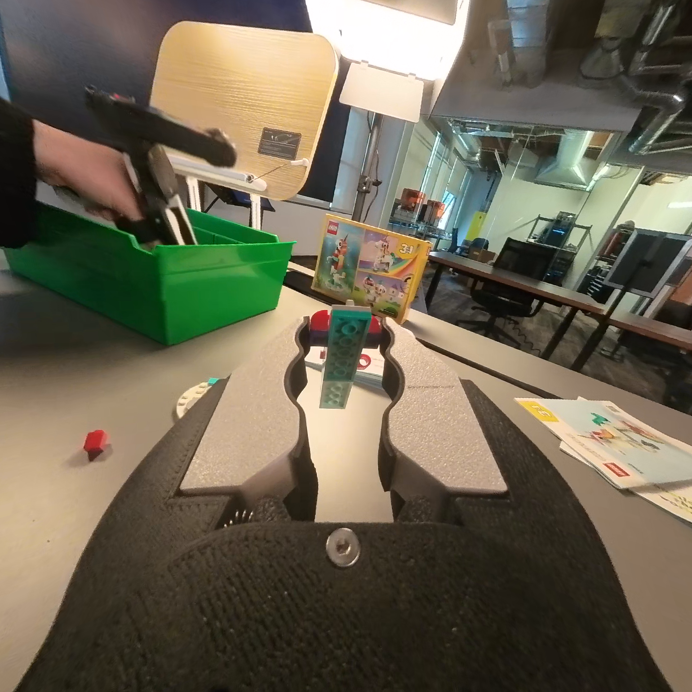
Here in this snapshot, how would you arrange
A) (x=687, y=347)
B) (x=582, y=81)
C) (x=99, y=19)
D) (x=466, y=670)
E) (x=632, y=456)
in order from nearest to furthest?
(x=466, y=670)
(x=632, y=456)
(x=99, y=19)
(x=687, y=347)
(x=582, y=81)

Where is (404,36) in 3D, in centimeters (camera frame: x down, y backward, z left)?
(-46.5, -43.6, -8.8)

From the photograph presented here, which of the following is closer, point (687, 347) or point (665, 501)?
point (665, 501)

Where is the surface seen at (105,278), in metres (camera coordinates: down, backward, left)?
(-0.066, -0.282, 0.233)

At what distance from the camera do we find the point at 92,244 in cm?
26.6

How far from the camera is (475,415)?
3.17 inches

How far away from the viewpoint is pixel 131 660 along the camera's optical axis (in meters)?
0.039

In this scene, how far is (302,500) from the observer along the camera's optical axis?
177 millimetres

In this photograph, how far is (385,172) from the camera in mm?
4912

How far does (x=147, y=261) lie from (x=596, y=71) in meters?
5.140

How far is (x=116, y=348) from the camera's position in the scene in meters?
0.272

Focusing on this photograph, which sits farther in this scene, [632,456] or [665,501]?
[632,456]

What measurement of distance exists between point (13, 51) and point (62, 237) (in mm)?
1207

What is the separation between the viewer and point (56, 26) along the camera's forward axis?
907mm

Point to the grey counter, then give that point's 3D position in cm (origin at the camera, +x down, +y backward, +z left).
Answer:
(112, 393), at (3.6, -22.1, 17.7)

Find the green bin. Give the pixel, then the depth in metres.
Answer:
[209,284], 0.302 metres

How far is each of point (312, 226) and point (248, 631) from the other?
15.633 ft

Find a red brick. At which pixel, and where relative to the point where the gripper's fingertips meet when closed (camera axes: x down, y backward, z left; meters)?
(96, 442), offset (0.070, -0.018, 0.147)

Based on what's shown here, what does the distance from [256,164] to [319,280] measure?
0.212 meters

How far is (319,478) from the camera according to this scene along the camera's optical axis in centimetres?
19.5
